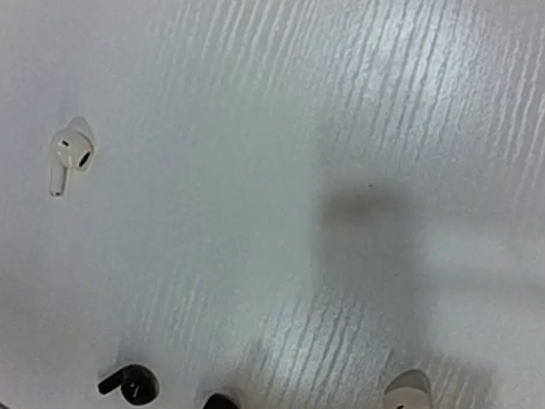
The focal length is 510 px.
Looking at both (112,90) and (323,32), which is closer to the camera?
(323,32)

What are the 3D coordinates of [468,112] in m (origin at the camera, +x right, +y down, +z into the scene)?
(0.072, -0.034, 0.176)

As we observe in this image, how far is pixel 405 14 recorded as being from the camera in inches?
6.94

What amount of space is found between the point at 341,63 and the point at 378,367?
0.120 metres

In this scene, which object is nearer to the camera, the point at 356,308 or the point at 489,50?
the point at 489,50

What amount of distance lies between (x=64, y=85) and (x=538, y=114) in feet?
0.646

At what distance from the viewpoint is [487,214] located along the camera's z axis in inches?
7.01

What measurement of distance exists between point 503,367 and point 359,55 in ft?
0.444

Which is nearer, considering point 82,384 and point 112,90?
point 112,90

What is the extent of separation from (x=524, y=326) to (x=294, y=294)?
92mm

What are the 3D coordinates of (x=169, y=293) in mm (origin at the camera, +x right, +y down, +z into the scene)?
(-43, 37, 210)

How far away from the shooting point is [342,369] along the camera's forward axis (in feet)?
0.646

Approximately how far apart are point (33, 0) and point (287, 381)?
0.680ft

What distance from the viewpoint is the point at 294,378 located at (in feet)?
0.662

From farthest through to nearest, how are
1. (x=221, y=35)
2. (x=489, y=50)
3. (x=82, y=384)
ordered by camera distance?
1. (x=82, y=384)
2. (x=221, y=35)
3. (x=489, y=50)

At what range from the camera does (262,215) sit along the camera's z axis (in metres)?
0.197

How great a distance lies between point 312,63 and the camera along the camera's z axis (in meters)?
0.186

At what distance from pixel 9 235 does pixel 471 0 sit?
0.752 feet

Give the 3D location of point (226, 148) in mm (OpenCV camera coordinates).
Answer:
(-18, -22, 197)

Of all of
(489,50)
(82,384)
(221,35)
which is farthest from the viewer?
(82,384)

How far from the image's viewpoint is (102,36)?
204mm

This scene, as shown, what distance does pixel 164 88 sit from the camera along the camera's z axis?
0.657 ft

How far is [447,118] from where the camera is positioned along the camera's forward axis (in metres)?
0.178
